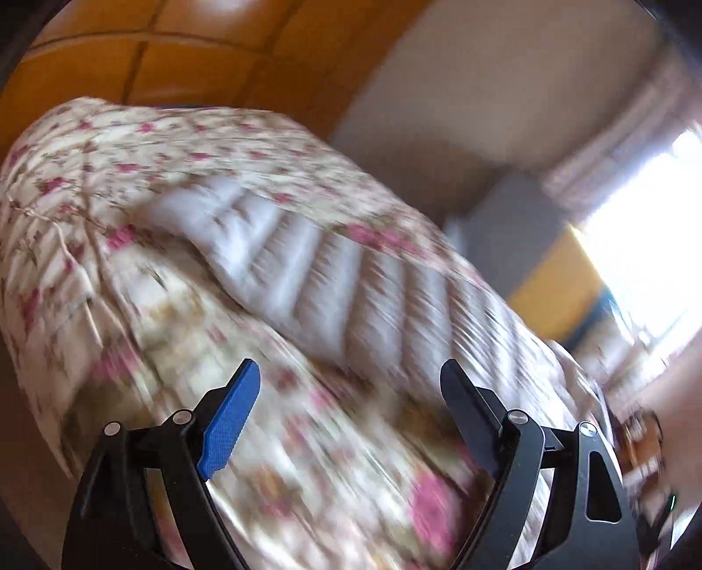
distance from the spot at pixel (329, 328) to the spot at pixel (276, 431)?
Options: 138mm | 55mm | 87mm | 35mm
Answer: 87mm
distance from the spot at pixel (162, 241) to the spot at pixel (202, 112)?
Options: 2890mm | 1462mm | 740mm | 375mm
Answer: 375mm
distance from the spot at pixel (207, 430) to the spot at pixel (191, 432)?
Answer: 5mm.
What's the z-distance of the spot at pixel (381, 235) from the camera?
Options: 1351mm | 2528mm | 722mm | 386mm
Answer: 386mm
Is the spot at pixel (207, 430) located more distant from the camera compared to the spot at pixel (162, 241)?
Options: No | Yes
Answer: No
